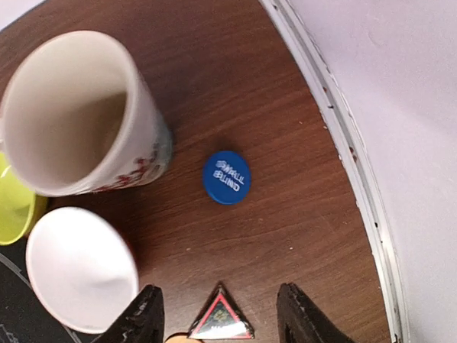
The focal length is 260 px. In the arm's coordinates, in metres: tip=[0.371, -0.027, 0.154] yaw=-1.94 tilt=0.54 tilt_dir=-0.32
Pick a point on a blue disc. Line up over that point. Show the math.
Blue disc: at (226, 176)
Going straight down, the gripper lands at: (224, 236)
Error right in the picture ≈ 0.004 m
Error up in the picture ≈ 0.057 m
Picture right, in the arm's axes = (cos(yaw), sin(yaw)) = (cos(-1.94), sin(-1.94)) = (-0.361, -0.933)
Picture up, in the arm's axes = (-sin(yaw), cos(yaw)) = (0.933, -0.361)
Move = error right × picture right + error up × picture up = 0.004 × (-0.361, -0.933) + 0.057 × (0.933, -0.361) = (0.052, -0.024) m
New position = tip + move = (0.371, -0.027) + (0.052, -0.024) = (0.423, -0.051) m
Distance to move = √(0.052² + (-0.024)²) = 0.057 m
Already lined up (within 0.02 m)? 0.057 ≥ 0.02, so no
